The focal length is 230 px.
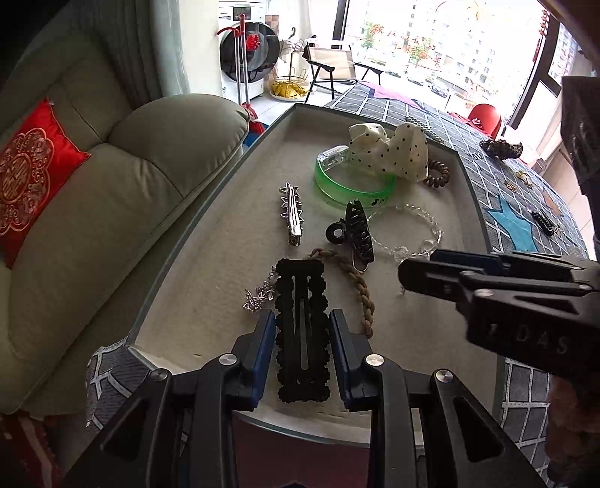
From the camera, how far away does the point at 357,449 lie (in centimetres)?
9.6

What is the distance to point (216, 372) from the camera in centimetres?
6.9

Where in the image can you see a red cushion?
(26, 176)

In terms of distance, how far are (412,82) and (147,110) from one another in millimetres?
2068

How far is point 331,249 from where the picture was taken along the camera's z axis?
16.2cm

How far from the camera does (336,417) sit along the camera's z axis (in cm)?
10.6

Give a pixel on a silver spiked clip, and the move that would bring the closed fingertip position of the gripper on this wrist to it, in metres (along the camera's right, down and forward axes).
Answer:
[290,214], offset (-0.008, -0.066, 0.036)

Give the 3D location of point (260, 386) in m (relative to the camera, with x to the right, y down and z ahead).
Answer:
(-0.015, 0.047, 0.074)

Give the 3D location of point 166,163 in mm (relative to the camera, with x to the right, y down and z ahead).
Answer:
(-244, -168, 339)

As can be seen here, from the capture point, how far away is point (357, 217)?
14.2 centimetres

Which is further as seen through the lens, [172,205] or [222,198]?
[172,205]

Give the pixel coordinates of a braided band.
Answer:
(359,289)

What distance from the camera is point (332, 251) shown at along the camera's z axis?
0.511ft

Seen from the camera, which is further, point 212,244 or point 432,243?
point 432,243

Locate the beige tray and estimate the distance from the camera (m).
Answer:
(210, 300), 0.134 m

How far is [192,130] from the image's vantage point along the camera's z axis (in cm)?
36.3

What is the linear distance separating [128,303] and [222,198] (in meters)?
0.372

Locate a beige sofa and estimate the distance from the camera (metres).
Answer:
(112, 195), 0.297 metres

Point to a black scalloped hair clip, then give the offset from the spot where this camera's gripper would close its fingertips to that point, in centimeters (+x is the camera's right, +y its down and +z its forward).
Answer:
[300, 326], offset (-0.1, 0.3, -0.9)

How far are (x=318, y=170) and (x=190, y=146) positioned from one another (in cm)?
30.6

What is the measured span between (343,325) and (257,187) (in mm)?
135

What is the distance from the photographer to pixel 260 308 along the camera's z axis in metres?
0.135

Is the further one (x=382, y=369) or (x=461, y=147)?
(x=461, y=147)
